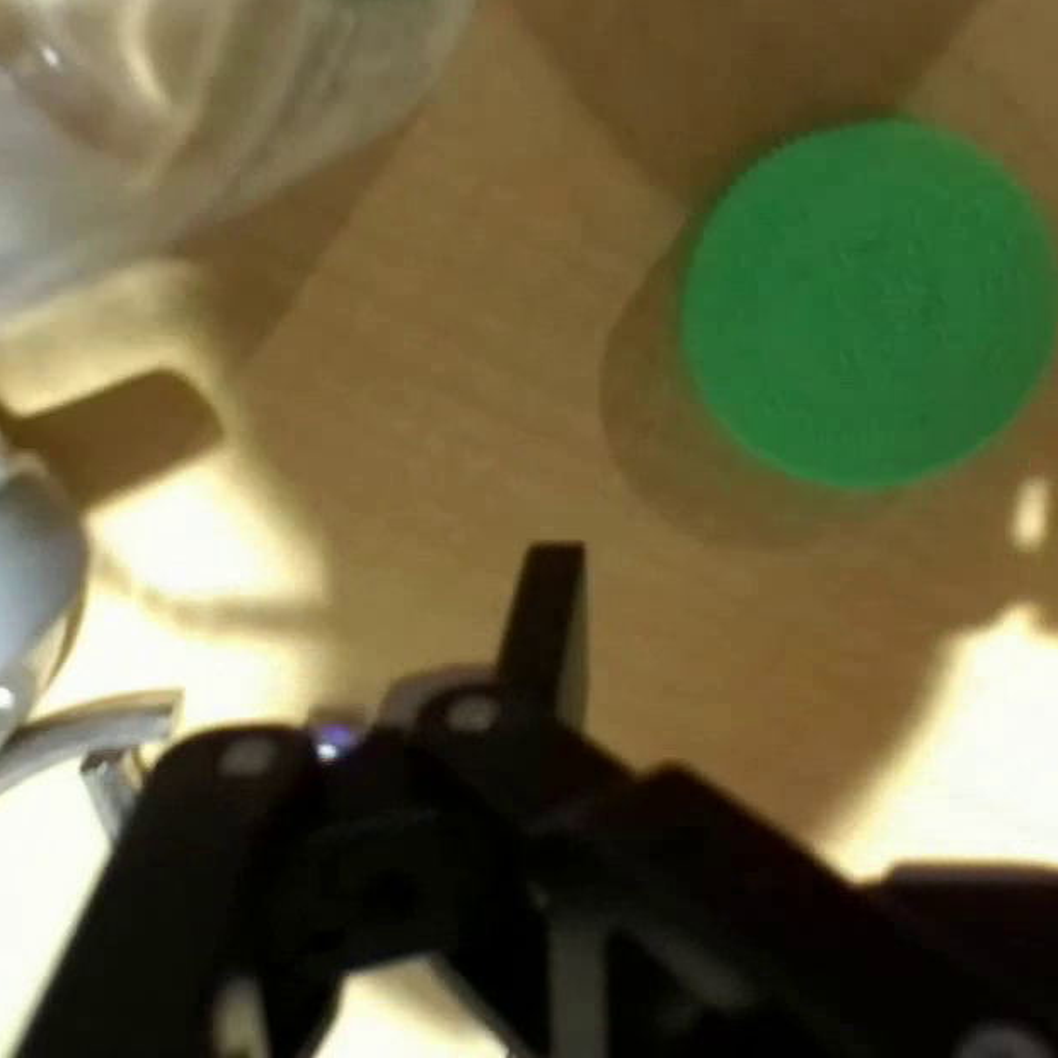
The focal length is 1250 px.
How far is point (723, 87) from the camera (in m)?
0.199
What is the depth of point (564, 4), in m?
0.194
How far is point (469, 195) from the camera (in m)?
0.203
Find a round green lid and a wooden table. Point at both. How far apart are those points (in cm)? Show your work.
Round green lid: pixel (871, 304), depth ≈ 19.8 cm
Wooden table: pixel (474, 394), depth ≈ 21.5 cm
Gap in the image plane ≈ 6.7 cm
Depth gap = 21.5 - 19.8 = 1.7 cm
Total distance = √(gap in the image plane² + depth gap²) = √(6.7² + 1.7²) = 6.9 cm
